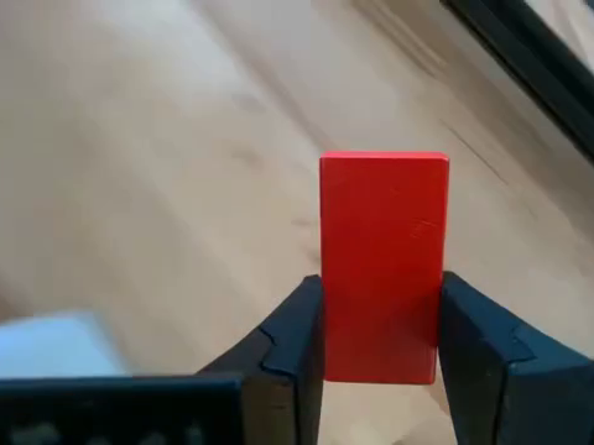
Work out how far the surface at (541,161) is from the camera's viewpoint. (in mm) 181
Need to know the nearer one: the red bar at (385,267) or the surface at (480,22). red bar at (385,267)
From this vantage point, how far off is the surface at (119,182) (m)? 0.245
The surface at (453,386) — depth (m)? 0.081
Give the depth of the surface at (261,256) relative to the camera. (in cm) 22.6
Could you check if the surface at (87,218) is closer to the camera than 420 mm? Yes
